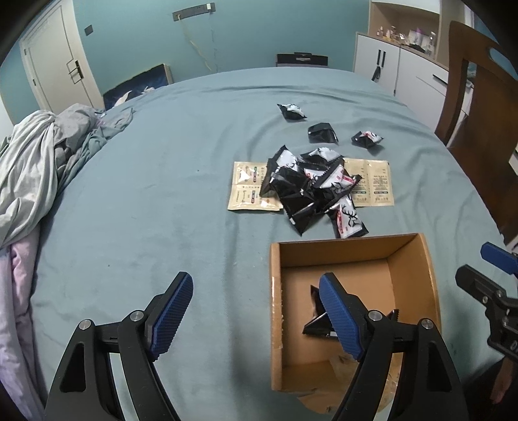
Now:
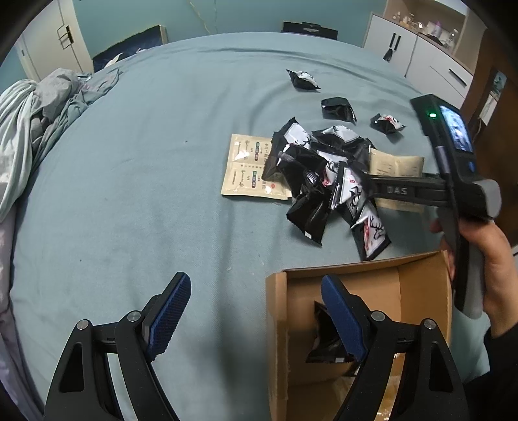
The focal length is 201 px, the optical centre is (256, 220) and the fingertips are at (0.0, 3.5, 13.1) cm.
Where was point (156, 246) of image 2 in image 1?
[178, 251]
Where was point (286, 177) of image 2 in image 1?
[278, 193]
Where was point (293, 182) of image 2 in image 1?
[283, 196]
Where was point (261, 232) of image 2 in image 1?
[260, 236]
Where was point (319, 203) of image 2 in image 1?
[304, 206]
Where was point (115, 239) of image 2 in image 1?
[141, 247]
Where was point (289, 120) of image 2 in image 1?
[281, 148]
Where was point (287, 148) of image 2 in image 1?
[278, 170]
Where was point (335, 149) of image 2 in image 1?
[319, 166]
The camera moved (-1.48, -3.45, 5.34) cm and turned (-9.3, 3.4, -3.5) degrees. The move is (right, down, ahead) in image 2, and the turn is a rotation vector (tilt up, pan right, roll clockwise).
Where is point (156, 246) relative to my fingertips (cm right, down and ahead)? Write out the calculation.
In image 1: (178, 251)
Lens distortion: small
Corrected for the turn = (178, 251) rotated by (9.3, -3.4, 3.5) degrees = (164, 213)
Shift in y = 213 - 246 = -33 px
Pixels from centre = 213 - 220 = -7 px
Depth = (focal length * move down - pixels from centre * move ahead) / shift = (201 * (-3.45) - (-7) * 5.34) / (-33) = (-693.45 - (-37.38)) / (-33) = -656.07 / (-33) = 19.9 cm
Right of the camera: about -10.9 cm
Down from the camera: about 2.8 cm
From the fingertips = (right, down, depth) - fingertips = (-10.9, 2.8, 19.9) - (0.0, 3.5, 13.1) = (-10.9, -0.7, 6.8) cm
Is that point where the fingertips would close? no
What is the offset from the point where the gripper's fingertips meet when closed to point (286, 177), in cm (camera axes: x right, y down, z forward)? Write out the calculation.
In image 1: (278, 193)
Lens distortion: small
Corrected for the turn = (278, 193) rotated by (9.3, -3.4, 3.5) degrees = (269, 160)
Shift in x = 269 - 286 = -17 px
Pixels from centre = 269 - 256 = 13 px
Depth = (focal length * move right - pixels from centre * move ahead) / shift = (201 * (-1.48) - 13 * 5.34) / (-17) = (-297.48 - 69.42) / (-17) = -366.9 / (-17) = 21.6 cm
Right of the camera: about 3.3 cm
Down from the camera: about -4.8 cm
From the fingertips = (right, down, depth) - fingertips = (3.3, -4.8, 21.6) - (0.0, 3.5, 13.1) = (3.3, -8.3, 8.5) cm
Is that point where the fingertips would close? no
